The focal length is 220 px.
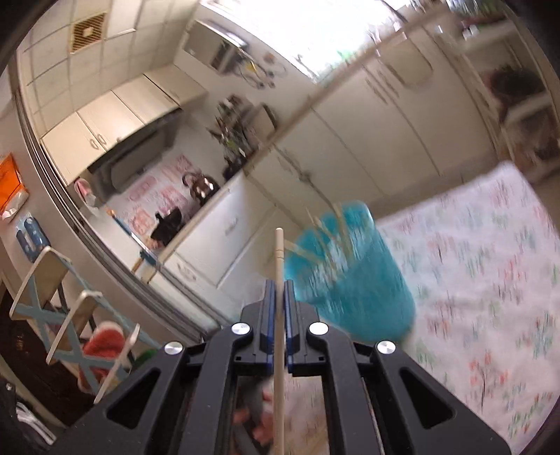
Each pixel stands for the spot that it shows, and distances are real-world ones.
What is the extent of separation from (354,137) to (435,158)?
0.440 meters

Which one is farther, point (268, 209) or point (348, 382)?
point (268, 209)

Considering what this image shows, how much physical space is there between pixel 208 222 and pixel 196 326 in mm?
776

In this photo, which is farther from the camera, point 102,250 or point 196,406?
point 102,250

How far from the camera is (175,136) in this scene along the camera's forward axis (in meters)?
1.685

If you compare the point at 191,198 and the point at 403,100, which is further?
the point at 191,198

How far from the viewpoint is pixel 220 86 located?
1.596 meters

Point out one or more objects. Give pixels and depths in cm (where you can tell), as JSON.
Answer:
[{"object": "folding wooden stool", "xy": [70, 315]}, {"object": "teal cup", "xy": [350, 280], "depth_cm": 18.0}, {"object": "pale wooden chopstick", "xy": [279, 252], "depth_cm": 14.8}]

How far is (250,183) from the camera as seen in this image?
1568mm

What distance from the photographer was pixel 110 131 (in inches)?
42.58

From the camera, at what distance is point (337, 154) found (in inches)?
43.70

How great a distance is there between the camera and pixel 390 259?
0.202m

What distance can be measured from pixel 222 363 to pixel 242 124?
2032 mm

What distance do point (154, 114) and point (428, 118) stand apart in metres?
1.864

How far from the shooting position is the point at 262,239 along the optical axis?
4.898 feet

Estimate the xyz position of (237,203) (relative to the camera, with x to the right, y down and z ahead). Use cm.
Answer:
(-29.3, -21.4, 145.9)

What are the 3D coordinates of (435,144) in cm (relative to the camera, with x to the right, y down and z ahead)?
(74.3, -43.2, 76.2)

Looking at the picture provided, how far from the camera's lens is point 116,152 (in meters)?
1.103
